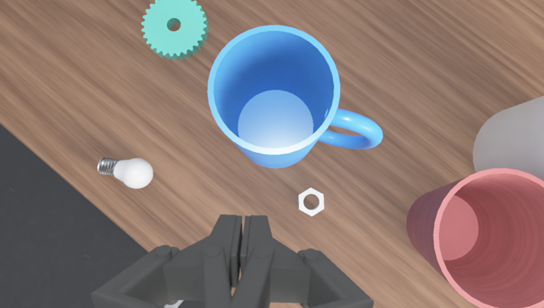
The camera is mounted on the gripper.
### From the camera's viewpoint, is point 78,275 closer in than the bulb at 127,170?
no

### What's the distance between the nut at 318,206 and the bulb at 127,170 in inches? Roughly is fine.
6

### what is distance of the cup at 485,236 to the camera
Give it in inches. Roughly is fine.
11

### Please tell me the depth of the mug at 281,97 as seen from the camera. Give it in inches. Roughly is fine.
11

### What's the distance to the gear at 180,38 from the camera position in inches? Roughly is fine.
11

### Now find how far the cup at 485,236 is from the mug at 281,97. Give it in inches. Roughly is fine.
8

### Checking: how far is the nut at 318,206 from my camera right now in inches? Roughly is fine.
11

